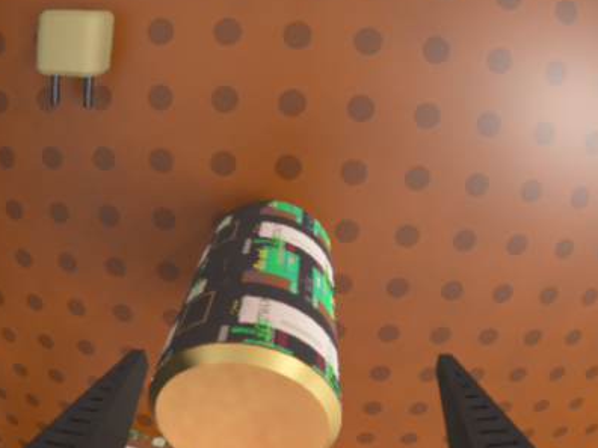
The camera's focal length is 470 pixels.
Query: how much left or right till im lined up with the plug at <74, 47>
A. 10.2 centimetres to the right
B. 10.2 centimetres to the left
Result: B. 10.2 centimetres to the left
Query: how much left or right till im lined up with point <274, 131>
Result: 1.5 centimetres to the left
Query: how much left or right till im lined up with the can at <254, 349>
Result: 1.0 centimetres to the left
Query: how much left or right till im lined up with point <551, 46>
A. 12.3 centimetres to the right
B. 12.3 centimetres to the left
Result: A. 12.3 centimetres to the right
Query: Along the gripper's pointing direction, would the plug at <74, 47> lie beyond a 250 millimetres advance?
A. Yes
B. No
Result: B. No
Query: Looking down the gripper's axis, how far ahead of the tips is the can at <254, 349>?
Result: 0.7 centimetres
